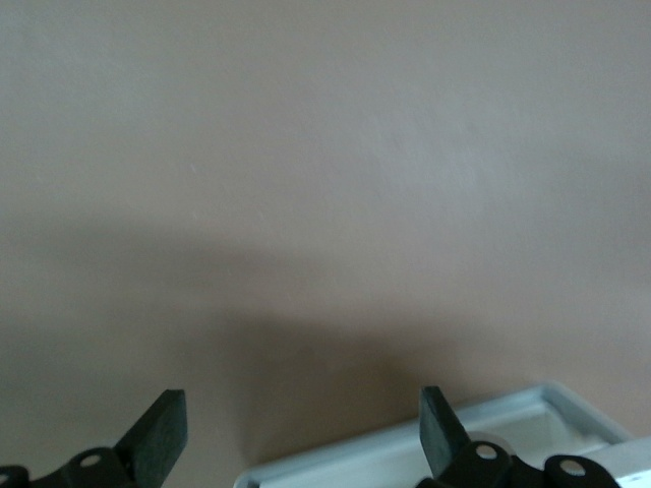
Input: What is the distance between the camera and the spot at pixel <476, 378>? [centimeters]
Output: 33.5 centimeters
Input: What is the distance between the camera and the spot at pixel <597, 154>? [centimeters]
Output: 31.0 centimeters
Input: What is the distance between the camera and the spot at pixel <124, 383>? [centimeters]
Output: 32.8 centimeters
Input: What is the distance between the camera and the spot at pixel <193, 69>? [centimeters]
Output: 29.2 centimeters
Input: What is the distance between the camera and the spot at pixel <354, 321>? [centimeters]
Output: 32.5 centimeters
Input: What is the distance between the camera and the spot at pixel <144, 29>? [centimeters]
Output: 28.7 centimeters
